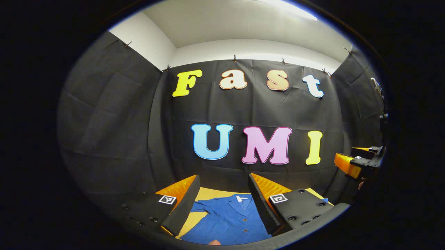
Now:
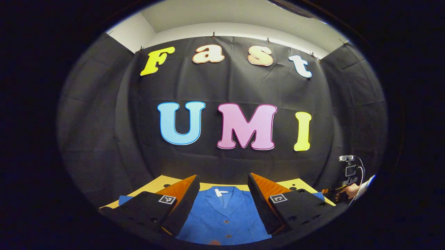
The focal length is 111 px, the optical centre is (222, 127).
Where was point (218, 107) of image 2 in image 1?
[243, 130]
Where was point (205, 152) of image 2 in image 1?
[232, 166]
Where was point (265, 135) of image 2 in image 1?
[281, 152]
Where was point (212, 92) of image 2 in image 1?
[238, 116]
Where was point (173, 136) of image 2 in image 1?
[205, 152]
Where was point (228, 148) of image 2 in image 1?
[250, 163]
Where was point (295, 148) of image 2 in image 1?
[307, 162]
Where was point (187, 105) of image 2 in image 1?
[217, 127]
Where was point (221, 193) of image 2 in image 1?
[241, 199]
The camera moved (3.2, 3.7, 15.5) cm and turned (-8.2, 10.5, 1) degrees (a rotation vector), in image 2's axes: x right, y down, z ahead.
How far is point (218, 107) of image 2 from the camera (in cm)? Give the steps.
Match in image 1: (243, 130)
Lens distortion: small
With the camera's turn undone = (243, 130) rotated by (8.2, -10.5, -1) degrees = (222, 114)
Parallax in y = 114 - 107 = 7 px, too small to triangulate
Depth by eye ≈ 67.0 cm
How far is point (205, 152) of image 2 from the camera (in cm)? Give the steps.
Match in image 1: (232, 166)
Lens distortion: too large to triangulate
Depth by eye ≈ 69.3 cm
